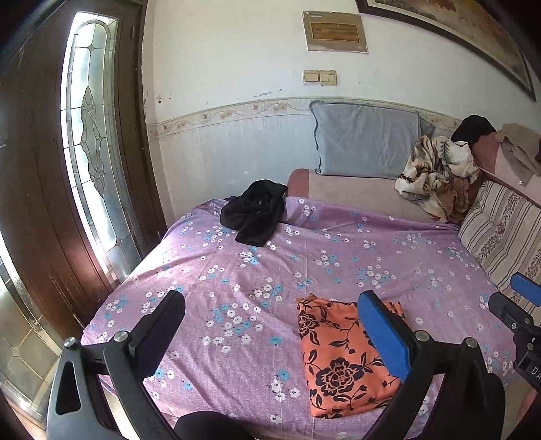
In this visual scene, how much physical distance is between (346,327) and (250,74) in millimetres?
1179

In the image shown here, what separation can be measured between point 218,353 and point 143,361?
385 mm

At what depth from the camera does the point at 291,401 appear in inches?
11.17

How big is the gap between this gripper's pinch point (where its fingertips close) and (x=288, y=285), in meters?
0.47

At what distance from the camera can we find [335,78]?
80.9 cm

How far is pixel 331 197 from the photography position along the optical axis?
832 millimetres

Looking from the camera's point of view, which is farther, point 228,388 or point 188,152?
point 188,152

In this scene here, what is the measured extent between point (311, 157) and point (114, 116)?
1.11 metres

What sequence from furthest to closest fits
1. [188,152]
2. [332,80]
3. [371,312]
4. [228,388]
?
[188,152] → [332,80] → [228,388] → [371,312]

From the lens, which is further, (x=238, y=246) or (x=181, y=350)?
(x=238, y=246)

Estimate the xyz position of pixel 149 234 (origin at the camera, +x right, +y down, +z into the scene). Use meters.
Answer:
(-0.751, 0.010, 1.150)

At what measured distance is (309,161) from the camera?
40.99 inches

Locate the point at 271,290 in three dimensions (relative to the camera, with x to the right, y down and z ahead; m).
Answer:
(0.005, 0.161, 0.564)

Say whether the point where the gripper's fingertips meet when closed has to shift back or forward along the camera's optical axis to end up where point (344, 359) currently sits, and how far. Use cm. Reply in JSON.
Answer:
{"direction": "forward", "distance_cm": 17.4}

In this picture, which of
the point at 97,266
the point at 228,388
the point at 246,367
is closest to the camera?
the point at 228,388

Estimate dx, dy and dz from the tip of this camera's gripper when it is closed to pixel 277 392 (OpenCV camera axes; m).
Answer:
(0.014, 0.260, 0.170)

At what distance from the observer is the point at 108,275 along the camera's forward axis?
2.693 feet

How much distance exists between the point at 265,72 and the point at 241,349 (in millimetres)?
1186

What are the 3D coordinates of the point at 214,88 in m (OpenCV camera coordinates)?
(-0.311, -0.809, 0.931)

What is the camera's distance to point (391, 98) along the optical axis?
790 mm

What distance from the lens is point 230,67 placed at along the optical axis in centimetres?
86.1

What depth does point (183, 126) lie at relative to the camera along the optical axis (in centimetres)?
105.8

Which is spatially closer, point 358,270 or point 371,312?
point 371,312

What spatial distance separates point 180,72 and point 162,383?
1448mm

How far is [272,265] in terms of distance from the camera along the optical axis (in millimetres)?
669

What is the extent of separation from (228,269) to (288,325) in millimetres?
299

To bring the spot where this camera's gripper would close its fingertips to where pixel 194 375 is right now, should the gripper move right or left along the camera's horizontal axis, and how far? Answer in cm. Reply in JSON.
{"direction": "left", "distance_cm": 15.2}
